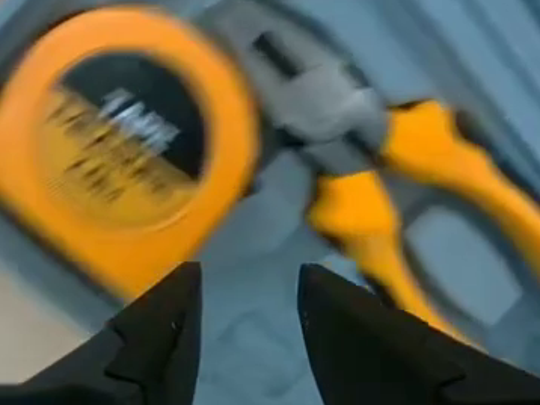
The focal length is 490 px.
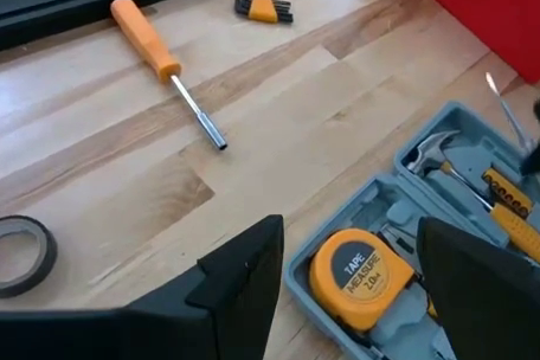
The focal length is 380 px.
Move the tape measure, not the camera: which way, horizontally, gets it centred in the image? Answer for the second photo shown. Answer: left
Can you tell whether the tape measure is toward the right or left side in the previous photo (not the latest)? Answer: left
